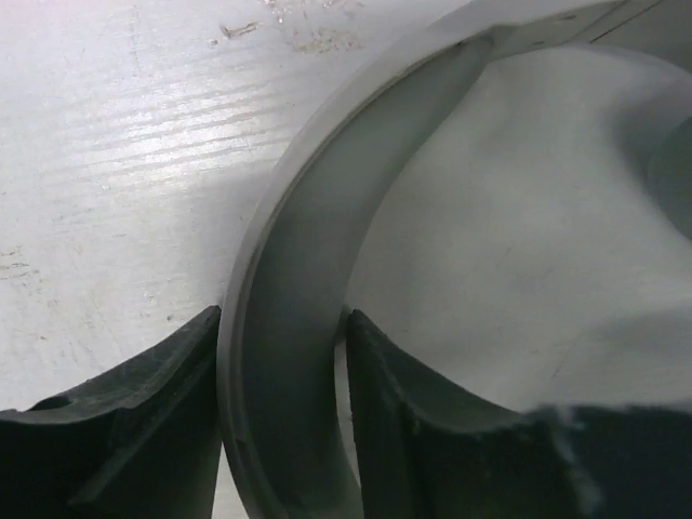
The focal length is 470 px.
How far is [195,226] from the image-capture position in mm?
138

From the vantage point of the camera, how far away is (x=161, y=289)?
144mm

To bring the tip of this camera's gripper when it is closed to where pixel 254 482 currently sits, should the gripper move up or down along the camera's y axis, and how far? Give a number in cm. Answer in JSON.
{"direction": "down", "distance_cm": 4.0}

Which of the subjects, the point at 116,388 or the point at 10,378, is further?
the point at 10,378

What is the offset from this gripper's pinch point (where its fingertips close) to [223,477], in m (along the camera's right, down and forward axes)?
(-0.026, 0.062, 0.019)

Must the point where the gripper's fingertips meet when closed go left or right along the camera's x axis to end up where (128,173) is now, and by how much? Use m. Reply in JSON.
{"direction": "left", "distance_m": 0.045}

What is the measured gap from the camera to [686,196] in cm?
13.8

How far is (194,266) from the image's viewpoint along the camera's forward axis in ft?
0.466

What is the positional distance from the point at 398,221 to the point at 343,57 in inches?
1.90

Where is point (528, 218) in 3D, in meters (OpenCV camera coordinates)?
(0.054, -0.012, 0.144)

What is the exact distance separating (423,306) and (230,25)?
0.099m

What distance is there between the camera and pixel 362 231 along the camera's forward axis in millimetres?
141

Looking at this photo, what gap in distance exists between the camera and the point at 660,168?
0.140 meters

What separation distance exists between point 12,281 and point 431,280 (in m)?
0.134

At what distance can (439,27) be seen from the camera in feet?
0.409

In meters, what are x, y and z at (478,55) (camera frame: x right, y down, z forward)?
(0.034, -0.052, 0.124)

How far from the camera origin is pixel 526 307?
0.153 m

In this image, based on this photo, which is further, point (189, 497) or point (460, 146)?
point (460, 146)

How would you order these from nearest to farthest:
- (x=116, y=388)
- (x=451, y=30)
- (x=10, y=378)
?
(x=116, y=388) → (x=451, y=30) → (x=10, y=378)

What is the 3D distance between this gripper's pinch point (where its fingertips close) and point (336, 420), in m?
0.036

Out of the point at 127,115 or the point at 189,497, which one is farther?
the point at 127,115

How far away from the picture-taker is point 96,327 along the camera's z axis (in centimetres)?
14.6

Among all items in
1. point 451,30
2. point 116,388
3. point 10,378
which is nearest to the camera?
point 116,388

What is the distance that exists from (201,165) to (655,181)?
131 mm

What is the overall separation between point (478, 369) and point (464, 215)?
0.052m

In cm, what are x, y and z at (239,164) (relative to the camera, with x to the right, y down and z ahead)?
(-3.1, -2.7, 13.4)

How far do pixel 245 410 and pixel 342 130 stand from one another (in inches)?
2.99
